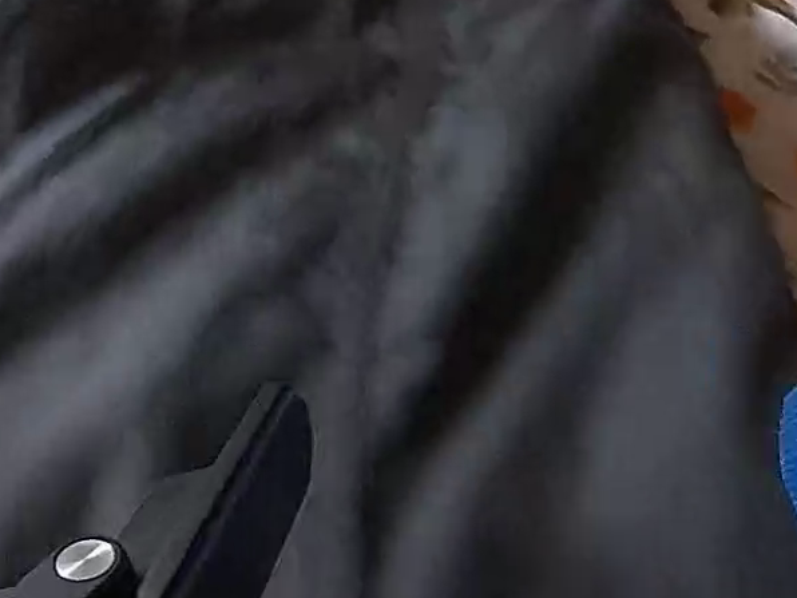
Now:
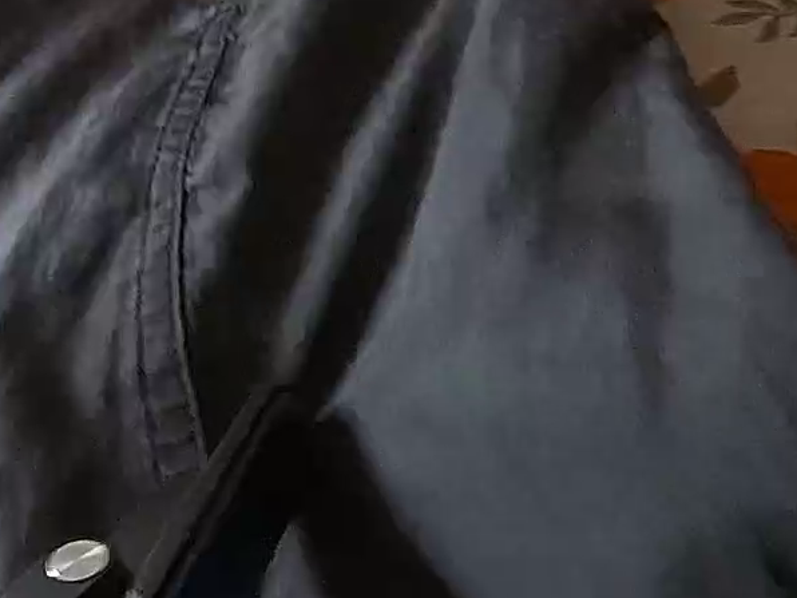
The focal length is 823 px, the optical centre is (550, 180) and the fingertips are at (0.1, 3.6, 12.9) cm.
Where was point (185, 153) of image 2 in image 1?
[363, 304]
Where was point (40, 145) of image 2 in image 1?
[189, 223]
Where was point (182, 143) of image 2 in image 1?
[359, 293]
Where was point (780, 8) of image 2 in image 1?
out of view
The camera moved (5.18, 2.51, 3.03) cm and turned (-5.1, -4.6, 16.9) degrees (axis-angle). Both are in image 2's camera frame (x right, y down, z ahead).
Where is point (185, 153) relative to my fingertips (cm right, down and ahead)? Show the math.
Match in image 1: (363, 304)
Lens distortion: too large to triangulate
Estimated depth: about 14.6 cm
Right of the camera: about -7.0 cm
Down from the camera: about -0.5 cm
Offset = (right, down, depth) - fingertips = (-7.0, -0.5, 14.6) - (0.1, 3.6, 12.9) = (-7.1, -4.1, 1.7) cm
Would the fingertips close on that exact spot? no
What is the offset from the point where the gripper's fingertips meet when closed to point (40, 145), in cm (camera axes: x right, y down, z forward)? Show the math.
Match in image 1: (189, 223)
Lens distortion: too large to triangulate
Estimated depth: about 16.6 cm
Right of the camera: about -12.0 cm
Down from the camera: about -0.8 cm
Offset = (right, down, depth) - fingertips = (-12.0, -0.8, 16.6) - (0.1, 3.6, 12.9) = (-12.1, -4.4, 3.7) cm
Would the fingertips close on that exact spot? no
